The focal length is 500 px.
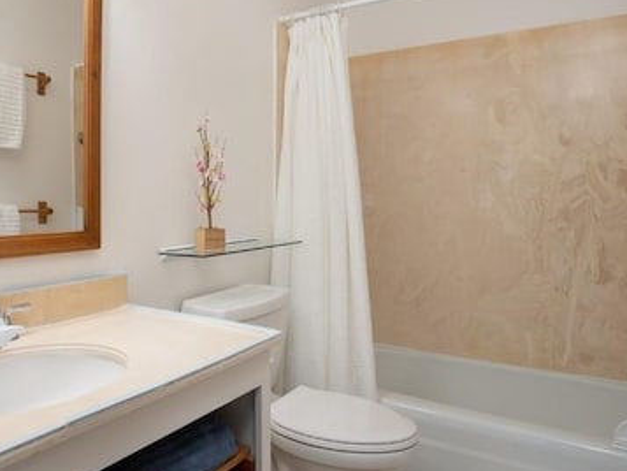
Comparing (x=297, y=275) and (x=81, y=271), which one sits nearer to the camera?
(x=81, y=271)

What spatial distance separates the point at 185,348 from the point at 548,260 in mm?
1947

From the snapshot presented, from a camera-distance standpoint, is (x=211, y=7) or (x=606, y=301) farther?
(x=606, y=301)

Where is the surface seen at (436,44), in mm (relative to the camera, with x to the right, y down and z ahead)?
(623, -1002, 2673)

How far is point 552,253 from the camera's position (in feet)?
8.24

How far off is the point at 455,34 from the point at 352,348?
168cm

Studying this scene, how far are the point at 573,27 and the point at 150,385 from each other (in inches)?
96.8

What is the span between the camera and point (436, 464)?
2087 mm

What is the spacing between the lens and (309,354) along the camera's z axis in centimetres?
215

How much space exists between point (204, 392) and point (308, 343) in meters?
1.10

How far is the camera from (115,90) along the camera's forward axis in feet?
4.81

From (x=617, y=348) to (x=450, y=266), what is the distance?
2.43ft

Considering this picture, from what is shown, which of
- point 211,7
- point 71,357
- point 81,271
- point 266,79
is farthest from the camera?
point 266,79

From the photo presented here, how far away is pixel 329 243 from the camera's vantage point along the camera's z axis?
216 centimetres

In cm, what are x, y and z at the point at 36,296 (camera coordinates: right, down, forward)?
(-72, 16, 121)

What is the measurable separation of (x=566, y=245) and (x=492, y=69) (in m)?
0.90

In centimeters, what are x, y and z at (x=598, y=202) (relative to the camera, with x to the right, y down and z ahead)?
(123, -16, 243)

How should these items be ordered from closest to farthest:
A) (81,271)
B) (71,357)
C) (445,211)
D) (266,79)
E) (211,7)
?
(71,357)
(81,271)
(211,7)
(266,79)
(445,211)

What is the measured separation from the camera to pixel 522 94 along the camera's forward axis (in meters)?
2.52

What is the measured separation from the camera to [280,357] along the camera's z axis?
210 centimetres

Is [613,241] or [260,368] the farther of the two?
[613,241]

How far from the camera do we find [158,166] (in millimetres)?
1647

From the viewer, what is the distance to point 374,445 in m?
1.54
